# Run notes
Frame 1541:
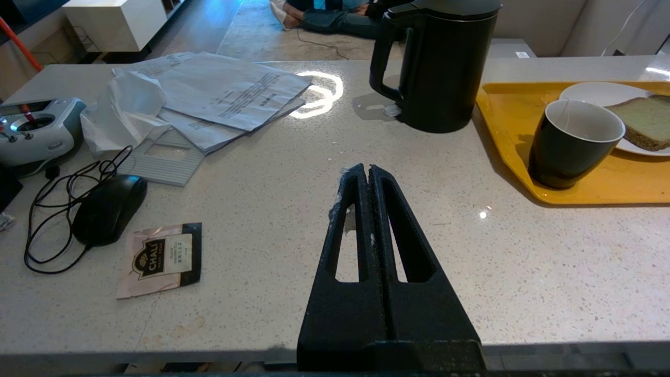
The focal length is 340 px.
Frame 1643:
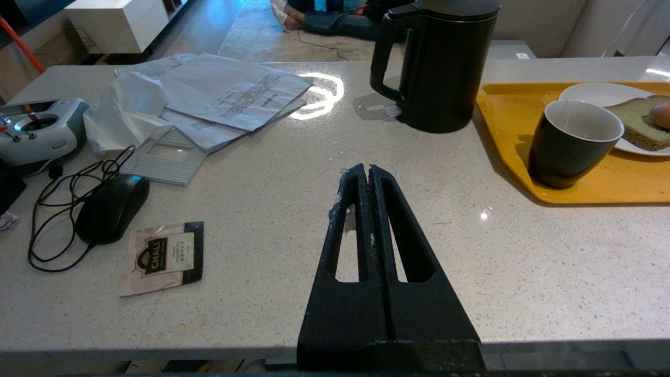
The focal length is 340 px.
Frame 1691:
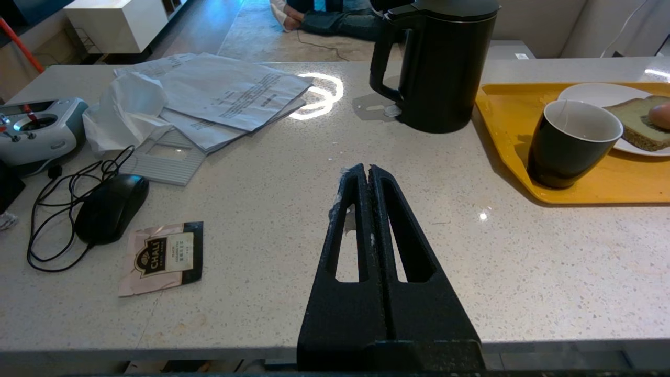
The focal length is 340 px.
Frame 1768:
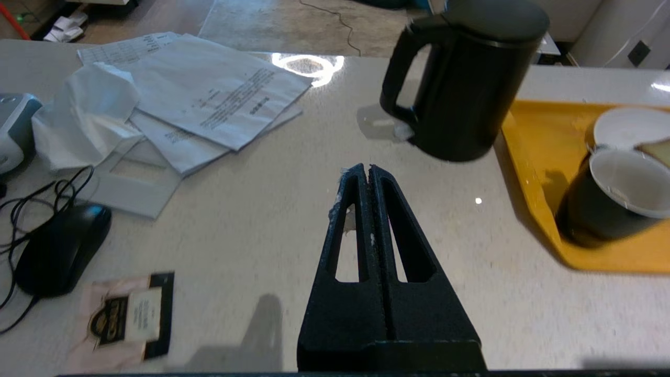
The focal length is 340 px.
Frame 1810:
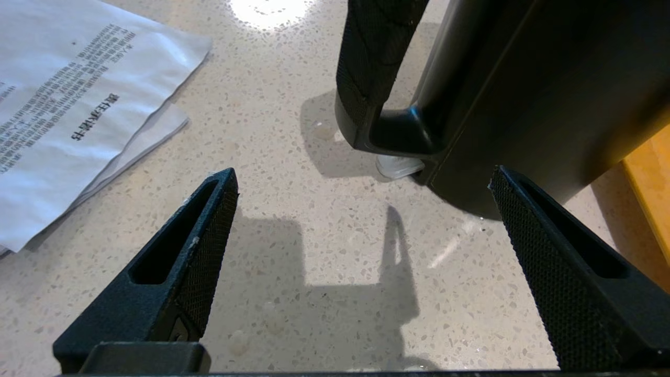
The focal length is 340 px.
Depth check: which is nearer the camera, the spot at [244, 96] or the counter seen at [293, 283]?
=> counter seen at [293, 283]
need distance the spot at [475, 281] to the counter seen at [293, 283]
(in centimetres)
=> 11.4
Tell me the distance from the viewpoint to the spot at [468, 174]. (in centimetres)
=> 20.7
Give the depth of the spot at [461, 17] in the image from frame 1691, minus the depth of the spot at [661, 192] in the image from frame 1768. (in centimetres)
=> 8.2
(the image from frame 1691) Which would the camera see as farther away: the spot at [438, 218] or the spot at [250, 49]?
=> spot at [250, 49]
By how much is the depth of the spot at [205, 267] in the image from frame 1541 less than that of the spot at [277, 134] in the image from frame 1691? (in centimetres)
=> 16.8
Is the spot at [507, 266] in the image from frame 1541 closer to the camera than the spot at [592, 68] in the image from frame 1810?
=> No.
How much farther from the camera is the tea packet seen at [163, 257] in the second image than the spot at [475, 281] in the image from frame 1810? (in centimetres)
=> 19.7
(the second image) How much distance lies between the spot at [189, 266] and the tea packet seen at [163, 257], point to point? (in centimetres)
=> 3.8
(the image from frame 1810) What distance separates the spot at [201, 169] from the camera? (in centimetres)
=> 24.6
